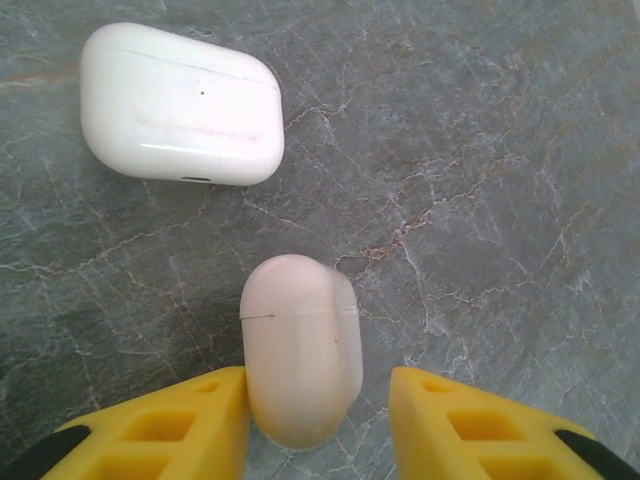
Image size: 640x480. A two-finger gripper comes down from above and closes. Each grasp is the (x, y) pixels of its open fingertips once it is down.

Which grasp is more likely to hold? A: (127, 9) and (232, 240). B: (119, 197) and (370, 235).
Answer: A

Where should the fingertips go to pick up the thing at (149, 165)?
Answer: [[175, 29], [200, 226]]

